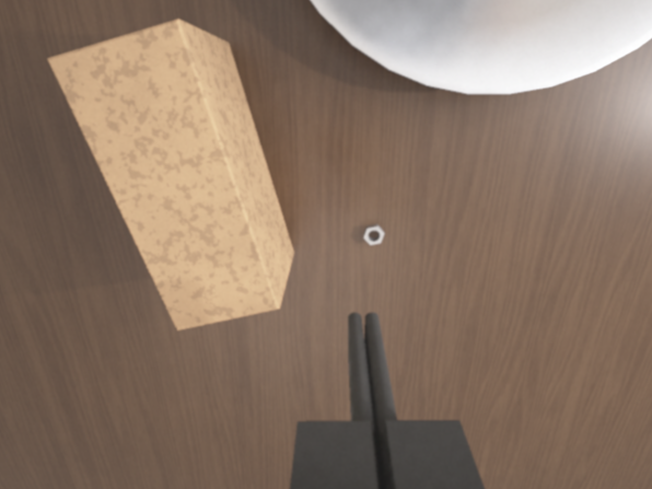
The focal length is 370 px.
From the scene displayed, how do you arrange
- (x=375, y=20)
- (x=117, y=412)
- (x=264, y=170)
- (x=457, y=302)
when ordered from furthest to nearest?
(x=117, y=412), (x=457, y=302), (x=264, y=170), (x=375, y=20)

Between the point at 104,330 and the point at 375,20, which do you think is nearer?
the point at 375,20

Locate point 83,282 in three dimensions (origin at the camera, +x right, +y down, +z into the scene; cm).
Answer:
(-14.1, 2.2, 21.9)

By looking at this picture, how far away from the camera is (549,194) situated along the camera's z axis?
0.192 m

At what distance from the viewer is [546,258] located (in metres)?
0.206

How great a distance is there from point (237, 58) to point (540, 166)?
158 mm

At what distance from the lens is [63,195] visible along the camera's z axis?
0.652ft

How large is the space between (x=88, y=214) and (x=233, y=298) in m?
0.111

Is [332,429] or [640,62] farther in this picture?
[640,62]

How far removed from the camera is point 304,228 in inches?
7.98

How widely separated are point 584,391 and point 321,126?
0.782ft

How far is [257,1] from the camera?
0.535 feet

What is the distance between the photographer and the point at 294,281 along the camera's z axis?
215 millimetres

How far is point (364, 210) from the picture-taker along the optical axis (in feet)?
0.650

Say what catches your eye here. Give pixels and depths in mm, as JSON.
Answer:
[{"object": "nut", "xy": [377, 237], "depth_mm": 201}, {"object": "box", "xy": [183, 167], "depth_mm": 132}]

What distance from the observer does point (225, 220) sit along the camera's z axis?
5.47 inches

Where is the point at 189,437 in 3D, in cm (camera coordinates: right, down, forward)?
(-9.6, 13.6, 26.4)

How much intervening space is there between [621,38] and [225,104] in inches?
6.29
